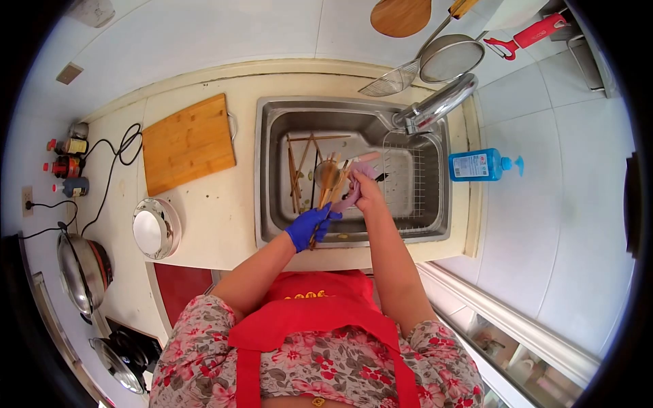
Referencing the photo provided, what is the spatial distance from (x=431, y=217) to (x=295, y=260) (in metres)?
0.475

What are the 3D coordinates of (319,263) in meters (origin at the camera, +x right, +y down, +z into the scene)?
(-0.004, 0.165, 0.590)

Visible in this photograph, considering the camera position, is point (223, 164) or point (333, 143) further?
point (333, 143)

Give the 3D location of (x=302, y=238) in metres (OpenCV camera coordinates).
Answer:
(-0.040, 0.070, 0.450)

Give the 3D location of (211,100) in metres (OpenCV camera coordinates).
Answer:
(-0.318, -0.306, 0.492)

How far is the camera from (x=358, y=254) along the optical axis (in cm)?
58.7

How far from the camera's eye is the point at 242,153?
0.532 meters

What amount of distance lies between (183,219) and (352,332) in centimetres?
55.2

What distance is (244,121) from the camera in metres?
0.526

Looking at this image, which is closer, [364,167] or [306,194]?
[364,167]

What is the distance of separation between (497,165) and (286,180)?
0.691 metres

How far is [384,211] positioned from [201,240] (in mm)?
500

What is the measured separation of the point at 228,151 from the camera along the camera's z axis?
1.720ft

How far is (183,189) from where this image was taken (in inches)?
20.67

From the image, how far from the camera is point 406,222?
63.9cm

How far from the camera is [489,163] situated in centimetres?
43.4

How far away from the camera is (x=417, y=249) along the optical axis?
0.614 metres

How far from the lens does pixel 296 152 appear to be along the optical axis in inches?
29.24

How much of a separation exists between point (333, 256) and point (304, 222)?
0.174 metres

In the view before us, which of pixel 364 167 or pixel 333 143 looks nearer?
pixel 364 167

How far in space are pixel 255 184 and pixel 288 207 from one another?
21.1 cm
